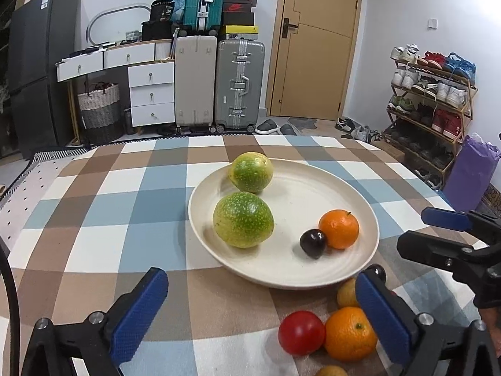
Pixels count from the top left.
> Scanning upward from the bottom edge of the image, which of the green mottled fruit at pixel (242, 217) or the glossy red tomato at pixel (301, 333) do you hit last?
The green mottled fruit.
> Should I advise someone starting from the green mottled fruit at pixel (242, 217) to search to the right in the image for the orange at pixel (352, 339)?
Yes.
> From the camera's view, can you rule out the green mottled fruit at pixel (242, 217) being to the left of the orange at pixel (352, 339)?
No.
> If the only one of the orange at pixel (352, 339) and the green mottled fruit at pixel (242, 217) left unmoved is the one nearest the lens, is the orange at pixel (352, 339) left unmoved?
Yes.
